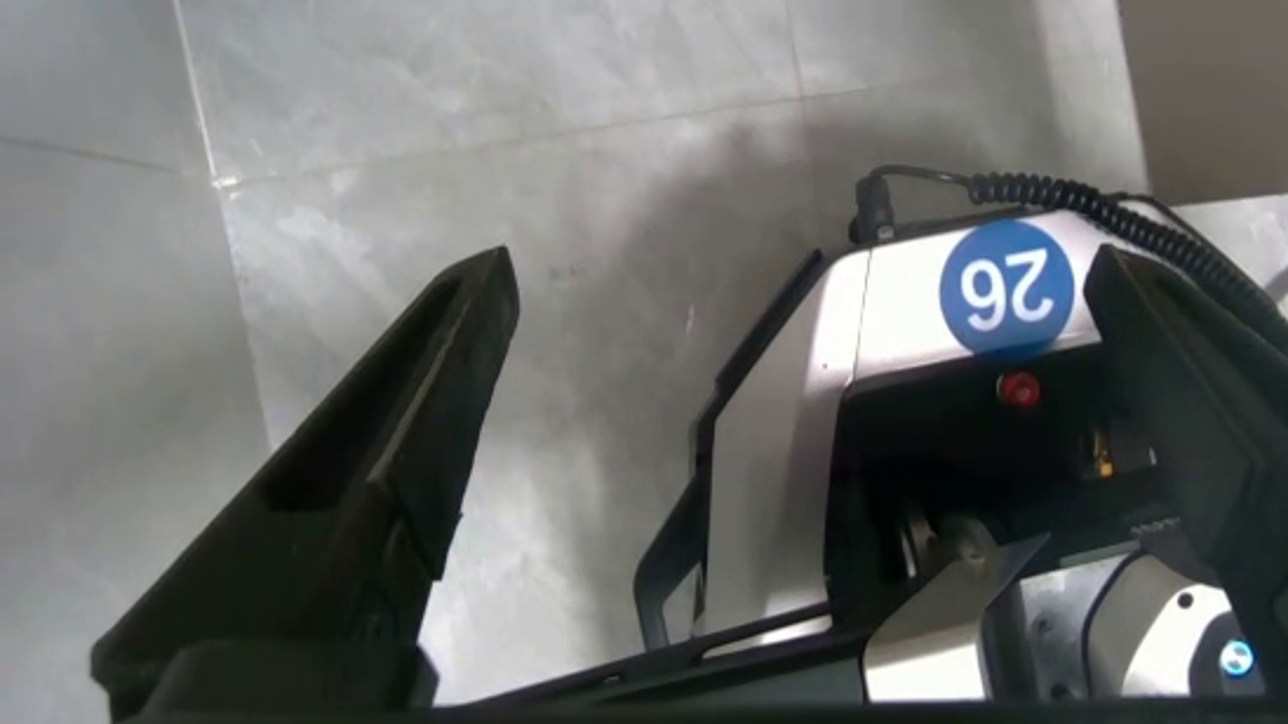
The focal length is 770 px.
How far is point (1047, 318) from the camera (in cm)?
53.4
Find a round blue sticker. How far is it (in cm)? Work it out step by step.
Position in the image: (1004, 278)
Endpoints: (997, 224), (1015, 348)
Size in the image = √((1015 - 997)² + (348 - 224)²) = 125 px
Physical size ≈ 8.7 cm
Distance = focal length × physical size / size in the image = 770 × 8.7 / 125 = 53.6 cm
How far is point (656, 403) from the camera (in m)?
0.754
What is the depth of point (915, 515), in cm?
53.0
